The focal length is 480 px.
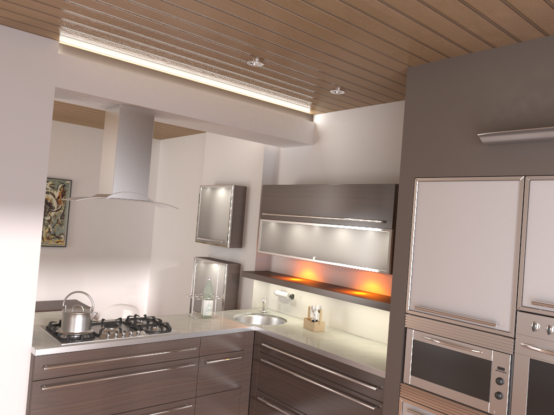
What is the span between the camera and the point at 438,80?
265cm

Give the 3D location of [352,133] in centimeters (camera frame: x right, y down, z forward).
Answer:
(61, -60, 389)

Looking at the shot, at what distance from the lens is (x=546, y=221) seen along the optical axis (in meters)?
2.18

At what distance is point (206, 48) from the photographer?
2762 mm

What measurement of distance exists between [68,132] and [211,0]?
4.17m

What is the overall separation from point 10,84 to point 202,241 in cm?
256

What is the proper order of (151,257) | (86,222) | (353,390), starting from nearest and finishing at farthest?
(353,390) → (86,222) → (151,257)

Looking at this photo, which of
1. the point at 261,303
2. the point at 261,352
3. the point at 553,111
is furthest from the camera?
the point at 261,303

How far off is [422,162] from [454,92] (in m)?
0.41

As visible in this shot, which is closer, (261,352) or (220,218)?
(261,352)

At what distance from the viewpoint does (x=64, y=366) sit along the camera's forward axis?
2.80 m

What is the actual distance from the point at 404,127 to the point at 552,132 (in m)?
0.84

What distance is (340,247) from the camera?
348 centimetres

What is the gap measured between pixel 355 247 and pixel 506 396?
54.6 inches

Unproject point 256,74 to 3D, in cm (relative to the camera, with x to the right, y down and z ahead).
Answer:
(-14, -88, 318)

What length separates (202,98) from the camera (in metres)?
3.48

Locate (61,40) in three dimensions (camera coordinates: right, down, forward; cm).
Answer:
(-126, -98, 281)

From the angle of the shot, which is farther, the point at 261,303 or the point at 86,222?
the point at 86,222

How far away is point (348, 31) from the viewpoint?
7.71ft

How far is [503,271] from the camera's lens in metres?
2.31

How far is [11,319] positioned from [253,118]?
216 cm

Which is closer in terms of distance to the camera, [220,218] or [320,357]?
[320,357]

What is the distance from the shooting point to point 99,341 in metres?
2.99
